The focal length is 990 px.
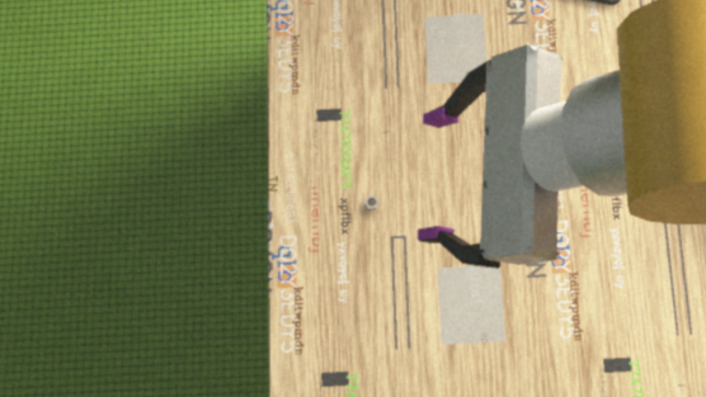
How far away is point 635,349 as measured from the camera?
2.993 ft

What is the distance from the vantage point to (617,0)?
3.279ft

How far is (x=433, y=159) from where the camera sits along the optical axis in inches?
38.75

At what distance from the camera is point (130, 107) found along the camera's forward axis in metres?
2.08

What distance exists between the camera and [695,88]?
17.69 inches

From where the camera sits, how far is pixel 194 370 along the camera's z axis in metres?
1.91

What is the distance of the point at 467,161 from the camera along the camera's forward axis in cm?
98.0

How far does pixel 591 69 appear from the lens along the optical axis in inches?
39.01

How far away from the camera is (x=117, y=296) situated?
1970 millimetres
